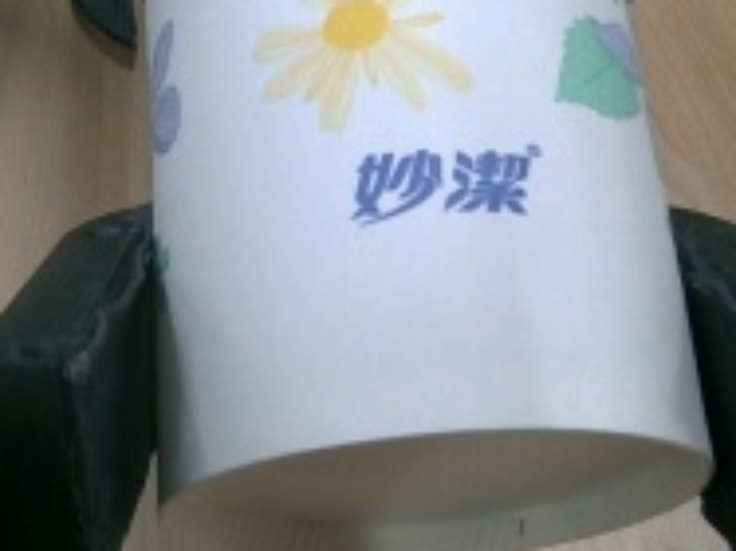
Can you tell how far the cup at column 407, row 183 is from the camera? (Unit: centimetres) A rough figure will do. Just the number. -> 7
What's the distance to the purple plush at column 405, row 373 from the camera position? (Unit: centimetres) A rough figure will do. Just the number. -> Not in frame
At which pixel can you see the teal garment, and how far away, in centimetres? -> Not found
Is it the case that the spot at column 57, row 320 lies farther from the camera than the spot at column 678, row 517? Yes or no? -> No
